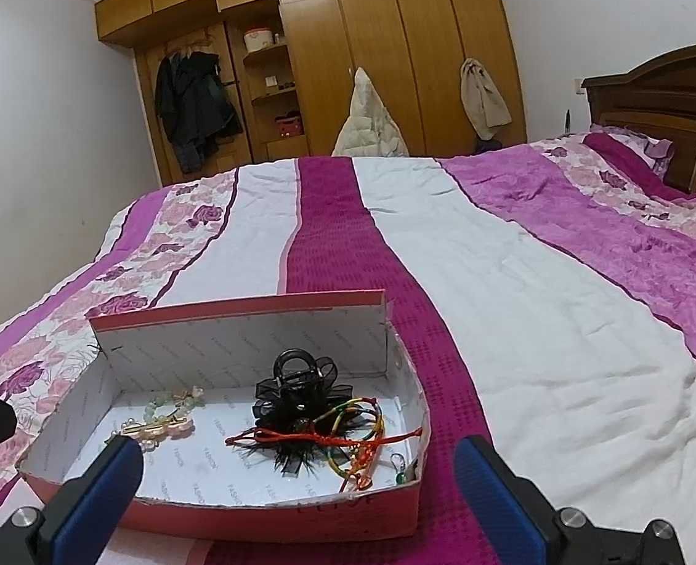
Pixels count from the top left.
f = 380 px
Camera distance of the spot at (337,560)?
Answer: 16.4 centimetres
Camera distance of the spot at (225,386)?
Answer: 32.7 centimetres
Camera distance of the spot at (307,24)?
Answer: 214.9 centimetres
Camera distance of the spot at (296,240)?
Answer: 76.9 centimetres
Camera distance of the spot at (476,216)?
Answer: 81.4 centimetres
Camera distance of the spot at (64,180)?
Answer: 180.6 centimetres
